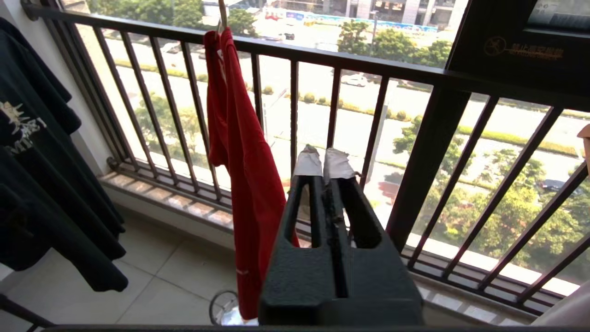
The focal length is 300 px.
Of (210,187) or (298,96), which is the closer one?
(298,96)

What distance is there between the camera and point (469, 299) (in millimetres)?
1065

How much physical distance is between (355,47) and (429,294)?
0.910 meters

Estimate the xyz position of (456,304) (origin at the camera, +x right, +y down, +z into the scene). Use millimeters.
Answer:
(581, 501, 1060)

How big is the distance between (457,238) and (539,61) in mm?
652

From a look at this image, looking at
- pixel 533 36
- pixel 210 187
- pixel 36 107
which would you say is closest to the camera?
pixel 533 36

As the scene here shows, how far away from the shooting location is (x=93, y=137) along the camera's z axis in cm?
146.8

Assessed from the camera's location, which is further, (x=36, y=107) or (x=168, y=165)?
(x=168, y=165)

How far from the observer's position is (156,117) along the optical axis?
50.42 inches

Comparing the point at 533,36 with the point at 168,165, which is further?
the point at 168,165

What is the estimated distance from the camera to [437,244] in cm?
108.1

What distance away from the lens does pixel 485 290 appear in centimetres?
105.4

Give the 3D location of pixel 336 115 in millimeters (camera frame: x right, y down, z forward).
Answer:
(126, -152, 909)

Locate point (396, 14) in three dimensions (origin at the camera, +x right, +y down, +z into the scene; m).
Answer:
(0.218, -0.323, 0.636)

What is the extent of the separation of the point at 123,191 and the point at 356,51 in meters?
1.390

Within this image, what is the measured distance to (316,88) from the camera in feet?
2.890

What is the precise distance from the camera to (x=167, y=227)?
1624 millimetres

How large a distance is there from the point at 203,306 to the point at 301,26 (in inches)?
48.05

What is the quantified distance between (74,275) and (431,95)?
70.24 inches

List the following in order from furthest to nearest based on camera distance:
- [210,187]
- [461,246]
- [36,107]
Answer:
[210,187] > [461,246] > [36,107]

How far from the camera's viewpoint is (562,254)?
0.903 metres

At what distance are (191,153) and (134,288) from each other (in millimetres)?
717

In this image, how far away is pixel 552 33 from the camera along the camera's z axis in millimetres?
524
